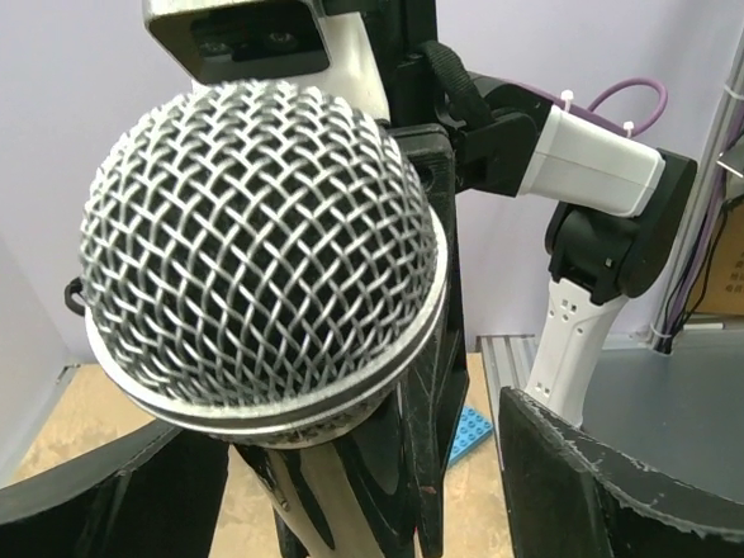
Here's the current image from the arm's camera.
Question: How far must the arm move sideways so the gripper is aligned with the microphone at (265, 240) (centimetres)? Use a full sentence.
Answer: Measured sideways from the fingers, the position of the microphone at (265, 240) is 0.9 cm to the left.

